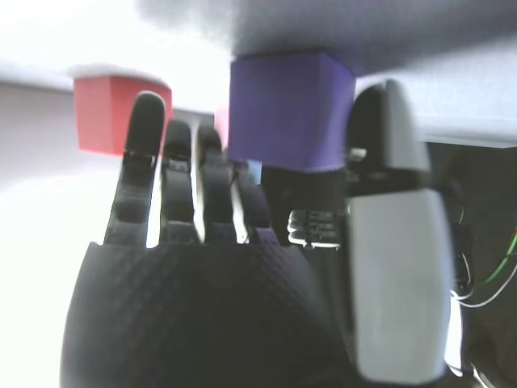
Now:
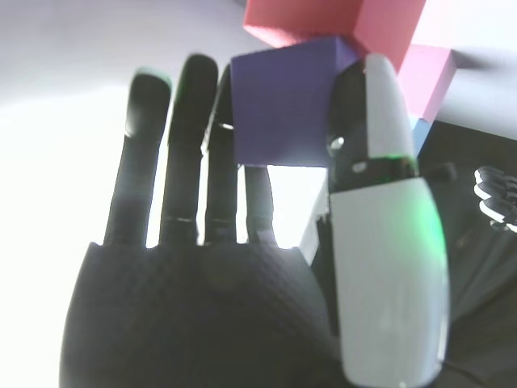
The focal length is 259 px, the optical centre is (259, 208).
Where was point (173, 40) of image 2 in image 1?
[69, 141]
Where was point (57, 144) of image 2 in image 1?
[6, 223]
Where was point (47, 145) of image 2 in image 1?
out of view
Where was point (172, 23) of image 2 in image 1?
[66, 132]
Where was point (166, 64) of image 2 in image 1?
[68, 157]
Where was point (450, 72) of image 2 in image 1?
hidden
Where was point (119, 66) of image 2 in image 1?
[37, 166]
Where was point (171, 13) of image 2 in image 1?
[64, 126]
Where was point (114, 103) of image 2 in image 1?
[39, 189]
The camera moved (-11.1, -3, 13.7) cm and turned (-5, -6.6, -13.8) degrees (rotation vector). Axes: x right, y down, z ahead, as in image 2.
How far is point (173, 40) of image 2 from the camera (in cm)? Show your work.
Same point in image 1: (69, 141)
Lens distortion: too large to triangulate
Depth ≈ 21.6 cm
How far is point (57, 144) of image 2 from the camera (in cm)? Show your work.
Same point in image 1: (6, 223)
Lens distortion: too large to triangulate
Depth ≈ 19.7 cm
